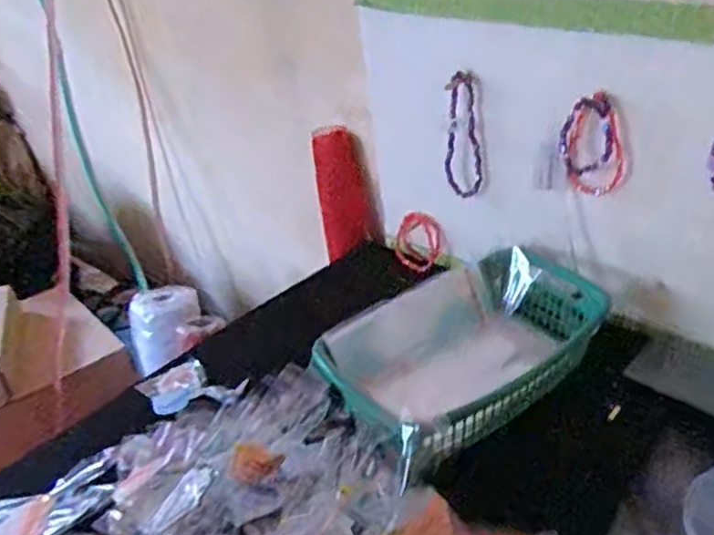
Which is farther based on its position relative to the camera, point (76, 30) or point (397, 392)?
point (76, 30)

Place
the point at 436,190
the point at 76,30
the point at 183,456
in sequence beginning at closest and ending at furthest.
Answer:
1. the point at 183,456
2. the point at 436,190
3. the point at 76,30

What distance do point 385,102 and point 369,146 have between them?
0.212ft

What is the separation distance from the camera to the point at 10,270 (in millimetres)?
1323

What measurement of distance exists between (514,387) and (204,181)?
2.764 feet

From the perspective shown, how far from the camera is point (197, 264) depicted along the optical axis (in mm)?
1238

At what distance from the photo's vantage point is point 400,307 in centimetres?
56.4

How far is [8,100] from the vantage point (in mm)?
1500

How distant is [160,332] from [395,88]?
45.1 centimetres

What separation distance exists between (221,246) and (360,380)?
30.47 inches

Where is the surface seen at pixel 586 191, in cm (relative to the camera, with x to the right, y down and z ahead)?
(21.0, -6.8, 55.0)

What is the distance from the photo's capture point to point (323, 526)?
1.320 ft

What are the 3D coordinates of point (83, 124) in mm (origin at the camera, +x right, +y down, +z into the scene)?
(-392, -208, 1001)

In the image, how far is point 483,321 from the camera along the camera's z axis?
0.581m

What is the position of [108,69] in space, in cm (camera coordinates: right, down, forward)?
(-35.7, -28.9, 100.0)

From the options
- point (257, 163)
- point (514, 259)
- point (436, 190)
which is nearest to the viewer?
point (514, 259)

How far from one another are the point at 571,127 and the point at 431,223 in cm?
22.3

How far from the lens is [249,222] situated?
1276mm

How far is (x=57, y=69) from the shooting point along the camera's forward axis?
3.149 feet

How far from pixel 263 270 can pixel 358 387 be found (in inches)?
32.20

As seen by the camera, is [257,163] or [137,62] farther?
[257,163]

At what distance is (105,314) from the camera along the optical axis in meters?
1.138

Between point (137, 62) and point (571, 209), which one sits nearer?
point (571, 209)
